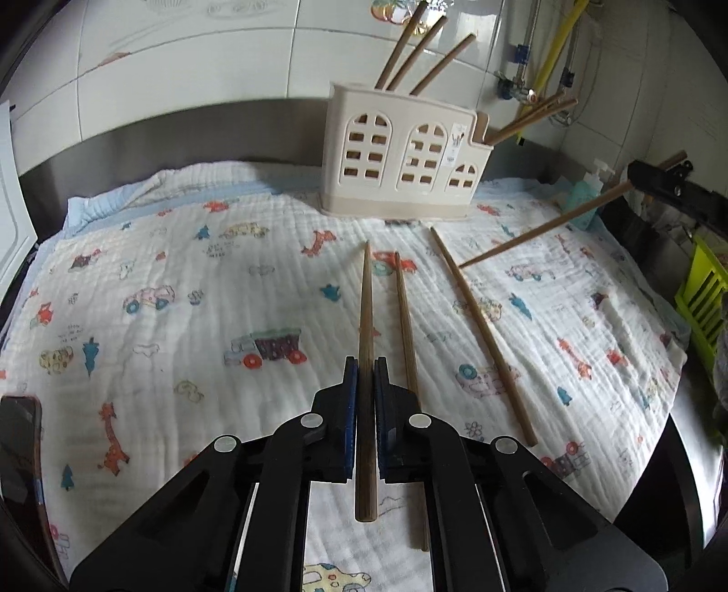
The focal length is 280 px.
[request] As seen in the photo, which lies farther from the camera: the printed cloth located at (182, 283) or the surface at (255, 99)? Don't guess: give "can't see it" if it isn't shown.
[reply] the surface at (255, 99)
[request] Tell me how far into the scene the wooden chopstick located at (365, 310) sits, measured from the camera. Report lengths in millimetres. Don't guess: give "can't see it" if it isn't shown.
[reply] 159 mm
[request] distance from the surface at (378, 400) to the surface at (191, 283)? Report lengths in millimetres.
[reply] 187 mm
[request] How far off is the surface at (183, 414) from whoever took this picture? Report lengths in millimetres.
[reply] 128 mm
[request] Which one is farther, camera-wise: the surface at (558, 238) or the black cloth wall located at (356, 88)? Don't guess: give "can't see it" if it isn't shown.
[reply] can't see it
